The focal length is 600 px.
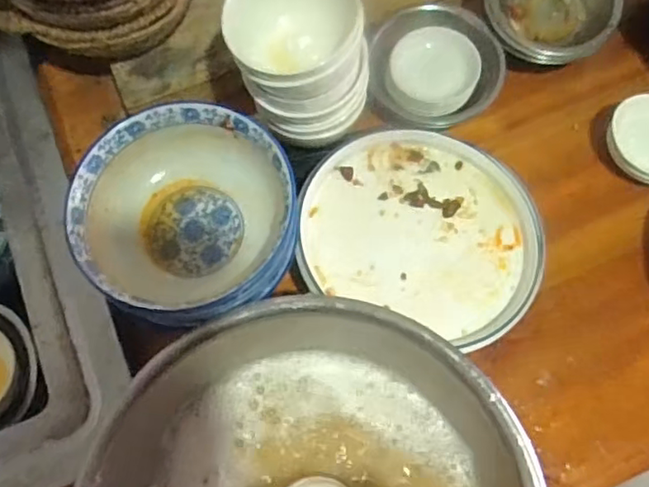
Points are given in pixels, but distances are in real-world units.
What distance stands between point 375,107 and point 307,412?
34.6 cm

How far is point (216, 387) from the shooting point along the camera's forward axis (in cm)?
55.7

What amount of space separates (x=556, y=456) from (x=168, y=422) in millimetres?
366

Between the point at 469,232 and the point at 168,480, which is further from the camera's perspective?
the point at 469,232

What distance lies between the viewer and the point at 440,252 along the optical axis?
604mm

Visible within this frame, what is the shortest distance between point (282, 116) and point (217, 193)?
101 millimetres

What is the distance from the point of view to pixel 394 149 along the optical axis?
647mm

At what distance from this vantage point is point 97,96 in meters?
0.72

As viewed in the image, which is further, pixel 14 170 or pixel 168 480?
pixel 14 170

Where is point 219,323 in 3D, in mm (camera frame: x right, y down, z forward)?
(-89, 68, 504)

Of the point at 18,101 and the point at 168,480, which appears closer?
the point at 168,480

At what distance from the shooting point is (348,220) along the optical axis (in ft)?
1.99

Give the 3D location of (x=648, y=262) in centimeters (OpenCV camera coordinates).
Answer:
(34.6, 2.0, 63.8)

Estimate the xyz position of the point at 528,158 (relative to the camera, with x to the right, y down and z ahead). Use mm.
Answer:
(231, -97, 676)

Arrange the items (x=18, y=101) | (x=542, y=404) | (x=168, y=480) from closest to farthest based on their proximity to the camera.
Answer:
1. (x=168, y=480)
2. (x=542, y=404)
3. (x=18, y=101)

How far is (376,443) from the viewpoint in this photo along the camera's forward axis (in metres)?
0.55

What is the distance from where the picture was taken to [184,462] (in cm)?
53.9

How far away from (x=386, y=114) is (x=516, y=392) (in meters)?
0.33

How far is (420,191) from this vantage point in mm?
629

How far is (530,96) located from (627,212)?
7.20 inches

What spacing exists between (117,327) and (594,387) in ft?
1.53

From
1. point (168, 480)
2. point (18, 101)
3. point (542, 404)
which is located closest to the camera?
point (168, 480)

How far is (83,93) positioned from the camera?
0.71 m
